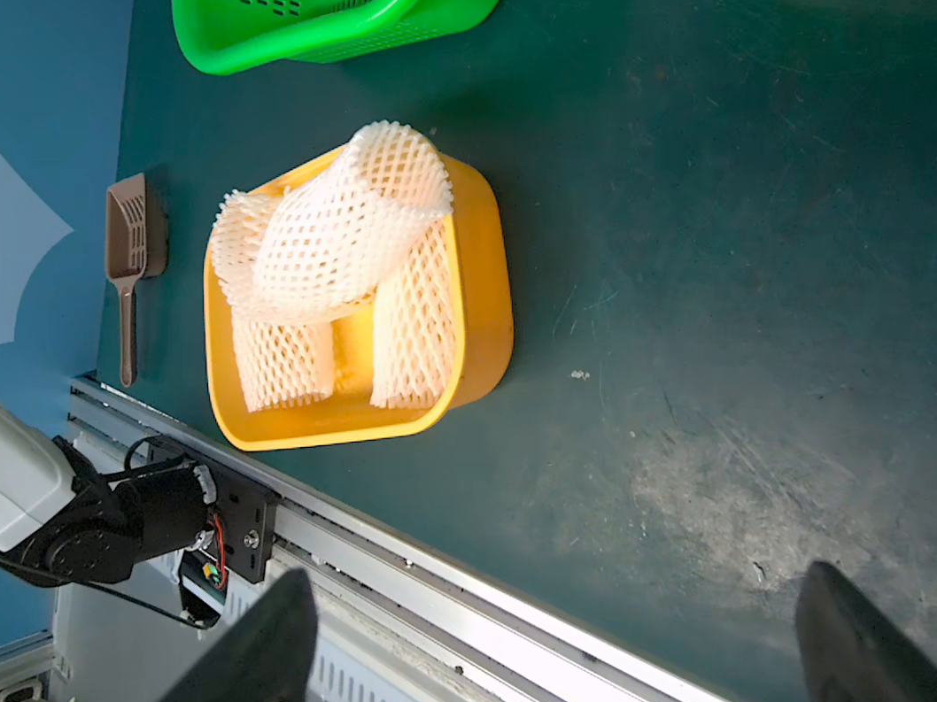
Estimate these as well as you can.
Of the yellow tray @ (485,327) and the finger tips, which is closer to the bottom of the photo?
The finger tips
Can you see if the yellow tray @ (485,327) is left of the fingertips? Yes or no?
Yes
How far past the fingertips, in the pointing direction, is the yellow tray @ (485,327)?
22.6 cm
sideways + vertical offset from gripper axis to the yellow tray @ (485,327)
Left by 3.5 cm, then down by 9.0 cm
